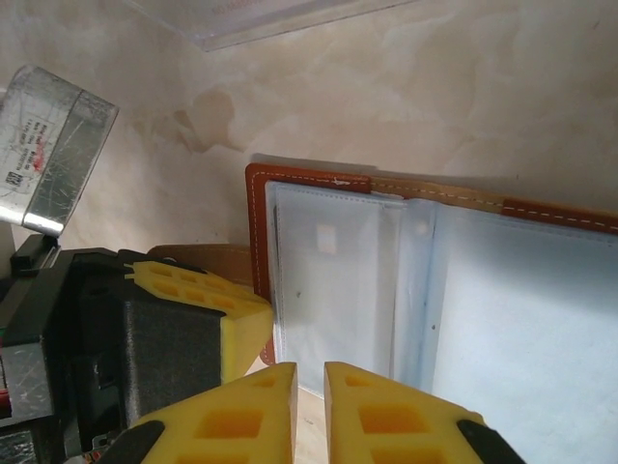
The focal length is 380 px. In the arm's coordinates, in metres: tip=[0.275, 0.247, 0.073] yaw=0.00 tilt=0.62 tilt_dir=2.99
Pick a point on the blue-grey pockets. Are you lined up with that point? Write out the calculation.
Blue-grey pockets: at (339, 271)
Going straight down, the gripper lands at: (396, 294)
Offset right in the picture ≈ -0.023 m
Offset up in the picture ≈ 0.002 m
Picture right, in the arm's axes = (cos(yaw), sin(yaw)) = (cos(0.00), sin(0.00)) = (1.000, 0.000)
Picture up, in the arm's axes = (-sin(yaw), cos(yaw)) = (0.000, 1.000)
Move = offset right · picture right + offset up · picture up = -0.023 · (1.000, 0.000) + 0.002 · (0.000, 1.000) = (-0.023, 0.002) m
Goal = tip + move = (0.275, 0.247) + (-0.023, 0.002) = (0.252, 0.249) m
Length of the move = √((-0.023)² + 0.002²) = 0.023 m
Lined up (within 0.02 m)? 0.023 ≥ 0.02, so no
